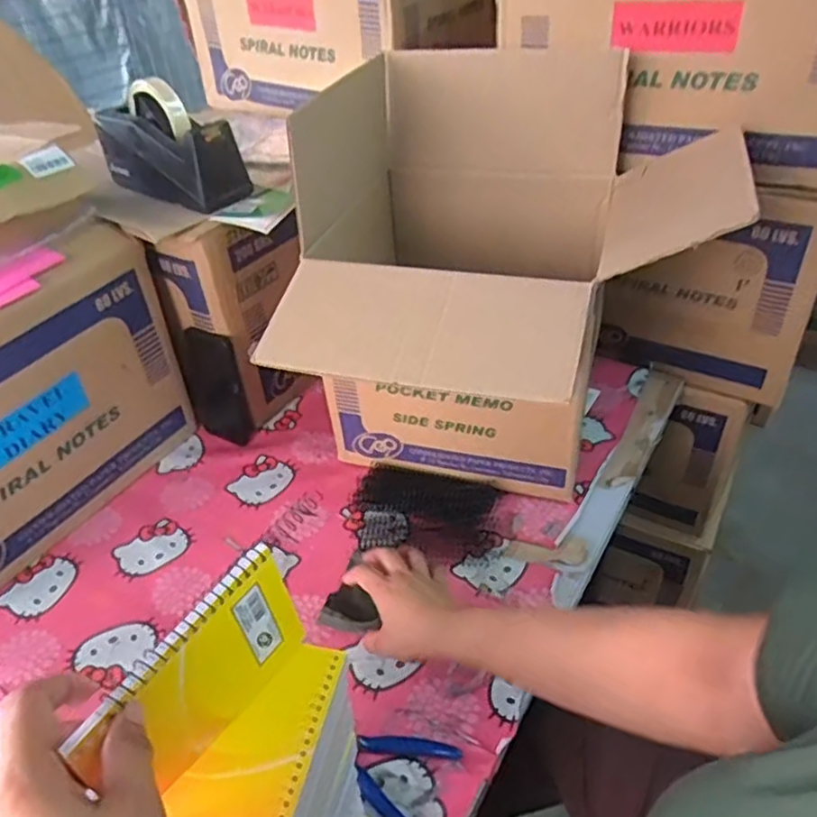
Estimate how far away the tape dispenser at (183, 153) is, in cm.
81.0
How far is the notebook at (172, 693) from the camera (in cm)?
34.9
